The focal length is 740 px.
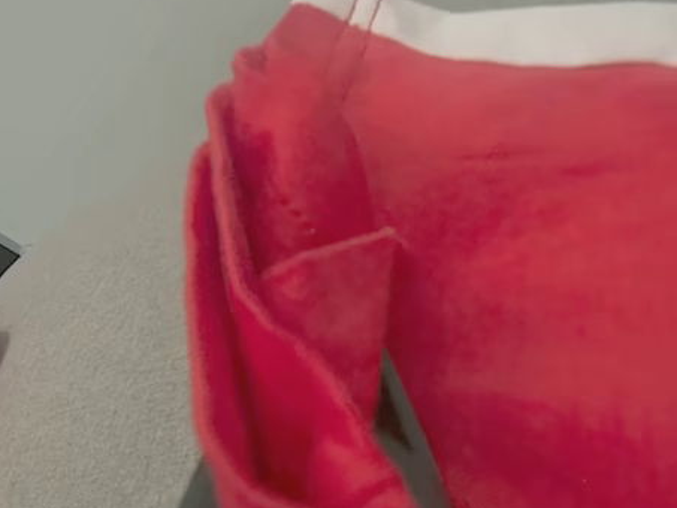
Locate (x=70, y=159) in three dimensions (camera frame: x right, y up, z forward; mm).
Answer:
(-299, 105, 802)

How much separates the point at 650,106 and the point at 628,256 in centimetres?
3.5

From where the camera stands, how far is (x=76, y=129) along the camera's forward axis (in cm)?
76.8

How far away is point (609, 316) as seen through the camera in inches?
5.12

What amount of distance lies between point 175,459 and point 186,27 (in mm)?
503

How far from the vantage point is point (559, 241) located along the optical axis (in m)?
0.14

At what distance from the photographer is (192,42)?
0.66 meters

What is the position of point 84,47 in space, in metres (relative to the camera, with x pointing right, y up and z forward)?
(-0.245, 0.198, 0.685)

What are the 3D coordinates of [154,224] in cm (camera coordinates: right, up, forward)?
(-9.7, 1.5, 38.4)

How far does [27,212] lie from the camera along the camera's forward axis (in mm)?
885

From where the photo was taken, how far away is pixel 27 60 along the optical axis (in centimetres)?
70.4

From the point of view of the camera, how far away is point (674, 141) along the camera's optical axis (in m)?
0.14

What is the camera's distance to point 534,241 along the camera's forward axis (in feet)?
0.48

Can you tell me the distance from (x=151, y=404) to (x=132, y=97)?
0.53 meters

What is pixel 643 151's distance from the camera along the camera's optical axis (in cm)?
14.6
